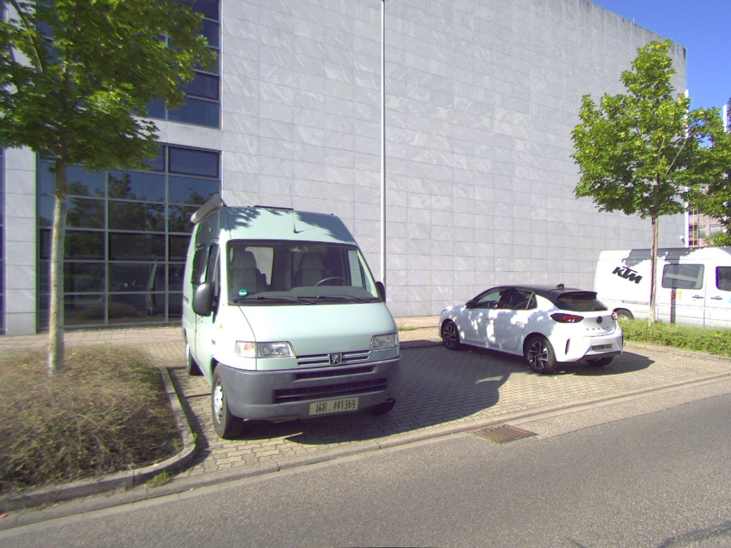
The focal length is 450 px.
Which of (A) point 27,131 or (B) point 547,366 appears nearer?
(A) point 27,131

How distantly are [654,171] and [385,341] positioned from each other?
9767 millimetres

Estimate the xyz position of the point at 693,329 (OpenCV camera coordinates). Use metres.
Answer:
(7.38, 1.20, 9.66)

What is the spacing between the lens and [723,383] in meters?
6.43

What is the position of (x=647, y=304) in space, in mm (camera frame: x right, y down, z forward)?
(7170, 752, 11018)

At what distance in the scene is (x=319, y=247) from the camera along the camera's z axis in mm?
6577

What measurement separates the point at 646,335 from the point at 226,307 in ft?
33.2

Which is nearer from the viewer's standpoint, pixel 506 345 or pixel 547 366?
pixel 547 366

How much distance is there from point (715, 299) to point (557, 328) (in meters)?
6.61

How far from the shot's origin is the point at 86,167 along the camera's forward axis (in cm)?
568

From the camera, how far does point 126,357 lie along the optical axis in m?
6.46

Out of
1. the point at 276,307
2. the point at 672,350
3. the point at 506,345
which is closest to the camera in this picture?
the point at 276,307

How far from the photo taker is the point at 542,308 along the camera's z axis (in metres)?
7.54

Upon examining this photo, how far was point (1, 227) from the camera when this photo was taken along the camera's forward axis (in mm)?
12084

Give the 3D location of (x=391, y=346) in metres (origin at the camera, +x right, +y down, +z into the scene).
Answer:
(0.28, 0.73, 4.72)

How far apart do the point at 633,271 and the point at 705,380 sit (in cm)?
665

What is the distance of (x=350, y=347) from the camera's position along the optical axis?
449 cm

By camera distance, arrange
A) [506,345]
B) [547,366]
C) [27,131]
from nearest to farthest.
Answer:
[27,131] → [547,366] → [506,345]

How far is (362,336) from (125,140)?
4.17m

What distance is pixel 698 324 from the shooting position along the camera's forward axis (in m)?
10.00

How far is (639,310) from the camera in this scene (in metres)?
12.5

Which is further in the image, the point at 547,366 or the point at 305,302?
the point at 547,366

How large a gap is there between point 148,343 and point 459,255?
12571mm
